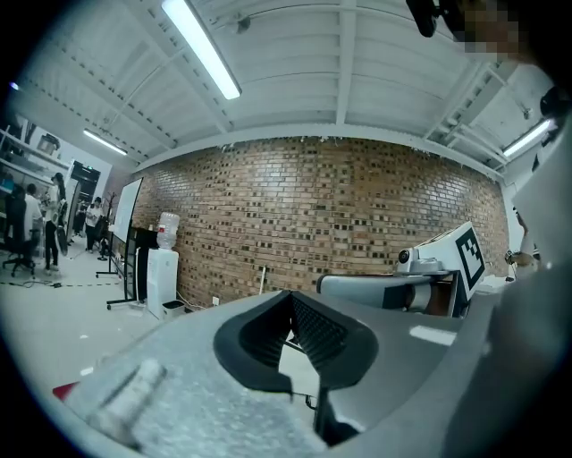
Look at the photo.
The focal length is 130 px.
<question>I need to know which is nearer the camera, pixel 369,213 or pixel 214,249.</question>
<answer>pixel 369,213</answer>
<question>Please tell me the depth of pixel 332,224 as seen from the camera. I need it in meters.</question>
<answer>1.26</answer>
<question>How long would a straight line from pixel 393,168 to pixel 214,249 be (meters)?</question>
<answer>2.24</answer>
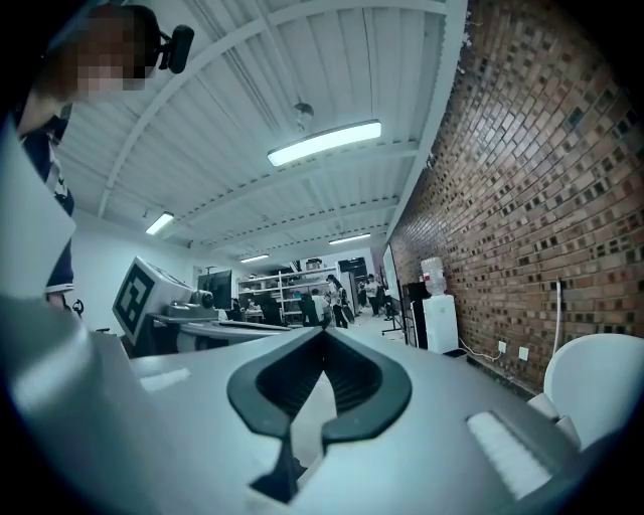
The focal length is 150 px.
<question>I need to know which is nearer the camera, pixel 462,190 or pixel 429,170.</question>
<answer>pixel 462,190</answer>
<question>Please tell me the depth of pixel 432,179 as seen from the camera. I need it in meters.</question>
<answer>1.53</answer>
<question>How long would a straight line from pixel 429,170 to pixel 363,168 be (meters)?</question>
<answer>0.99</answer>
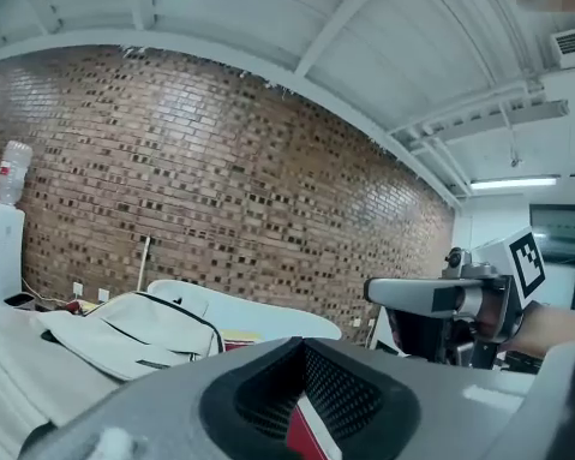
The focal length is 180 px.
<question>I need to know which is nearer the camera, pixel 381,177 or pixel 289,154.</question>
<answer>pixel 289,154</answer>
<question>Please tell me the depth of pixel 376,159 as seen from the camera. I need it in meters.</question>
<answer>1.87</answer>
<question>How long would a straight line from pixel 244,173 to pixel 289,154 be (meters)?</question>
<answer>0.43</answer>
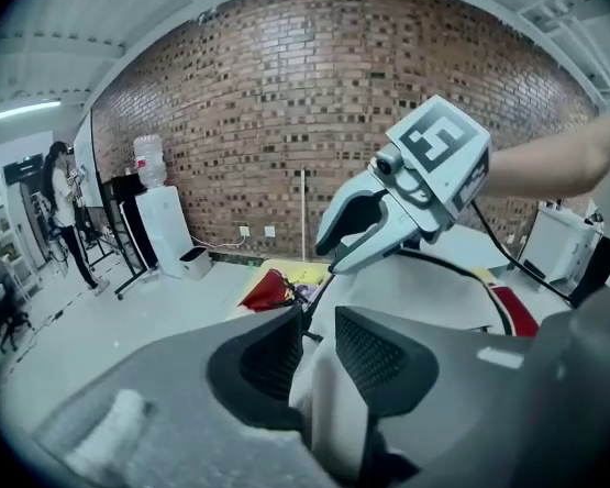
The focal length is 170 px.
<question>I need to know which is nearer the camera, pixel 192,234 or pixel 364,78.</question>
<answer>pixel 364,78</answer>
<question>Please tell me the depth of pixel 218,186 as seen from the camera. I need it in meters.</question>
<answer>1.27</answer>
<question>How long would a straight line from pixel 231,248 to pixel 429,210 be (meters)?</question>
<answer>1.69</answer>
